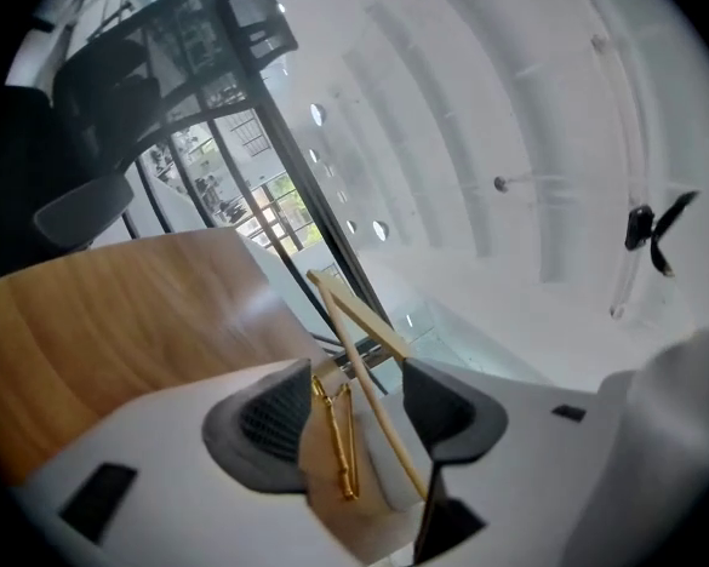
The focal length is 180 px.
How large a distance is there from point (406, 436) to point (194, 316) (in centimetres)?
55.2

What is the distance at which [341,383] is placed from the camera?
1.978 ft

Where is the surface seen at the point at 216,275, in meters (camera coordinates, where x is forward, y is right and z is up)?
(0.291, -0.256, 0.011)

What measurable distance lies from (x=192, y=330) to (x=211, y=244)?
0.210 meters

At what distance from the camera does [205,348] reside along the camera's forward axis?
7.67 inches

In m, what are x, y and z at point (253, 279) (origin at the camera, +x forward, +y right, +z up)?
(0.438, -0.260, 0.009)

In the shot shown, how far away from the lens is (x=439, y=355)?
4130 millimetres

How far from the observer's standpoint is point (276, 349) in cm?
37.0

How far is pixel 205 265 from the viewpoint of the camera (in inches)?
10.68

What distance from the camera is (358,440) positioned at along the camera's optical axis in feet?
1.375

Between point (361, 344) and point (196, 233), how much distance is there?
2.640 feet

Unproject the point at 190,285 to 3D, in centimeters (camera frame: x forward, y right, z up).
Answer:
(21.8, -24.3, -0.6)

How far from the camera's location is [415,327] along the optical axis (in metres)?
4.556

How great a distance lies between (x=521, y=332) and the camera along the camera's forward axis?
5.821ft

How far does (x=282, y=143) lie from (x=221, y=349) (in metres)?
0.637

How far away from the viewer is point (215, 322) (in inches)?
9.32
